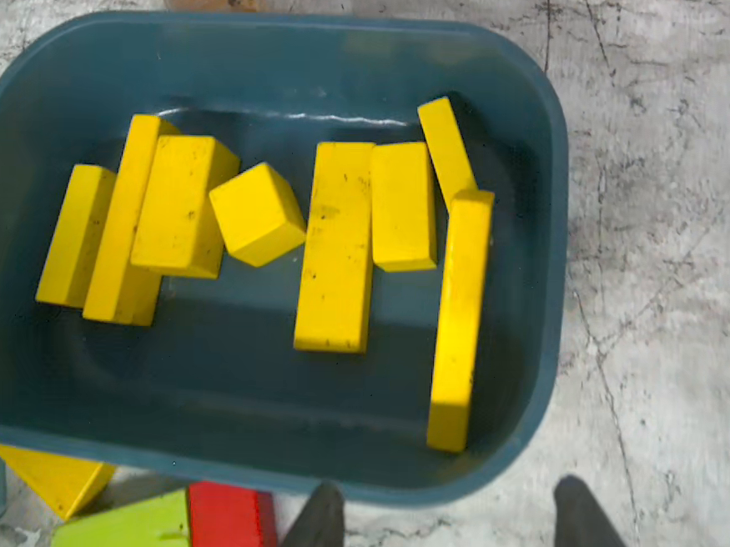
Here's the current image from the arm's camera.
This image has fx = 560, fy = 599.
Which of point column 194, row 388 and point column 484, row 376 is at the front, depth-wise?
Point column 484, row 376
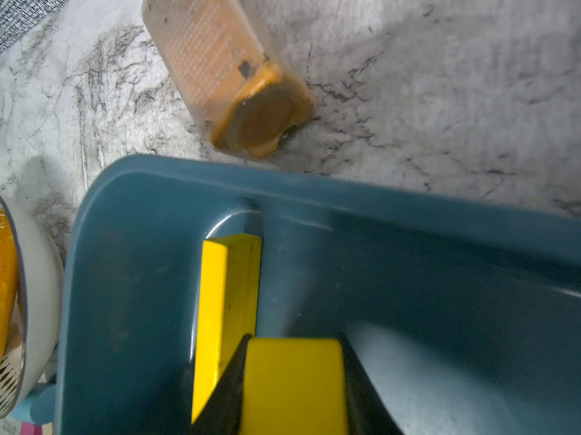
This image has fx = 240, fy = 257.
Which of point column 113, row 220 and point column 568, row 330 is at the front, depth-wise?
Point column 568, row 330
